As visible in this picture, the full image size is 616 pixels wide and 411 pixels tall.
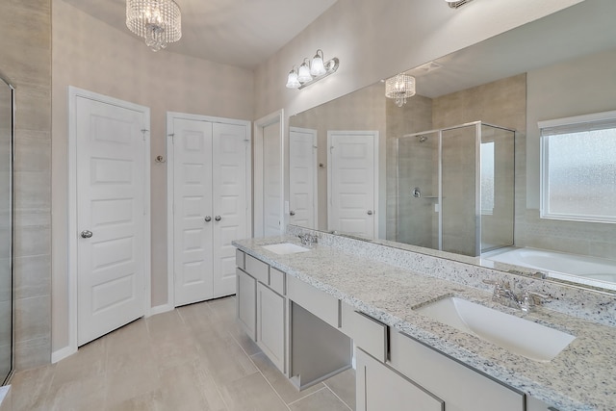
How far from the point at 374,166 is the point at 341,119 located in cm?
52

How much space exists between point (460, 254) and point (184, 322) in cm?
255

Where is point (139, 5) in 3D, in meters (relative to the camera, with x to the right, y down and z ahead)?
(-1.00, -1.18, 1.76)

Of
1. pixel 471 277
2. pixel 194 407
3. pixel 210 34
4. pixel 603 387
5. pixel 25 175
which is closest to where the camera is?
pixel 603 387

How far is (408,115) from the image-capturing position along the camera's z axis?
1.73 meters

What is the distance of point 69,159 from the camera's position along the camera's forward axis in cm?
232

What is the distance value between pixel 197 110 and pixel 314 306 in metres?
2.63

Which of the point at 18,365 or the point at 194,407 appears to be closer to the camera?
the point at 194,407

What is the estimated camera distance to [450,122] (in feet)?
5.02

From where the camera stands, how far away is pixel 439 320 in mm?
1198

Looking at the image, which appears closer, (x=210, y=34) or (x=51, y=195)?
(x=51, y=195)

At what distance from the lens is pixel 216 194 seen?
3.36 m

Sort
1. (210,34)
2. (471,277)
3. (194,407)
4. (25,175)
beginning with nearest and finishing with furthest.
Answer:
(471,277)
(194,407)
(25,175)
(210,34)

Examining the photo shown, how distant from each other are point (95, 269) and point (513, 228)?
3008mm

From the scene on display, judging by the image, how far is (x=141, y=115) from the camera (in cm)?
289

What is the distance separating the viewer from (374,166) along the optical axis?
6.54 ft

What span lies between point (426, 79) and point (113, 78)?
8.66 ft

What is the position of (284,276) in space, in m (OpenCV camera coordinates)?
(-0.15, 0.44, 1.84)

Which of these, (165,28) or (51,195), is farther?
(51,195)

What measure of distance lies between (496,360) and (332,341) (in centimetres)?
141

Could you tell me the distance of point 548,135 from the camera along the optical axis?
1.21m

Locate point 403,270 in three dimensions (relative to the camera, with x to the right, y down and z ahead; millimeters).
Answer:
(532, 364, 1655)

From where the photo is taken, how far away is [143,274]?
2.97 m
